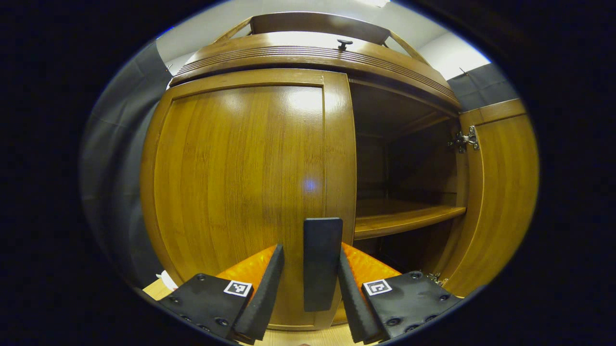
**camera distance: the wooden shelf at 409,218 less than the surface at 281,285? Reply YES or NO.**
NO

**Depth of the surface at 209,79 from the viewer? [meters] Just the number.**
0.133

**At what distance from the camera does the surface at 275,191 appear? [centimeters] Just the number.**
14.0

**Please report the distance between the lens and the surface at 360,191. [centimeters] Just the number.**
51.6

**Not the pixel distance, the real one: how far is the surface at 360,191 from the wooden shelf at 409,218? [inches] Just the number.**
13.0

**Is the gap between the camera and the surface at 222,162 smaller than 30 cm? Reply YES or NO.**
YES

